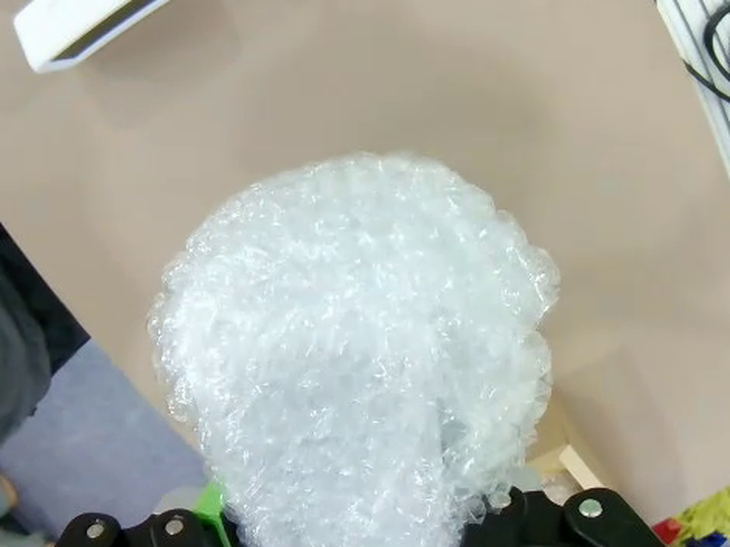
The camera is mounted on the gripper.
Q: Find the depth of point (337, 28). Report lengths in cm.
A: 39.6cm
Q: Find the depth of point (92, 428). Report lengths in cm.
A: 185.6cm
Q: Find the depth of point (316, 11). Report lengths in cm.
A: 39.1cm
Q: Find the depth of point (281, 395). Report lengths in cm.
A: 10.1cm
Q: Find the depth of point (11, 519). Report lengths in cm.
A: 219.4cm
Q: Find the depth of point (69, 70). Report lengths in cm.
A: 41.5cm
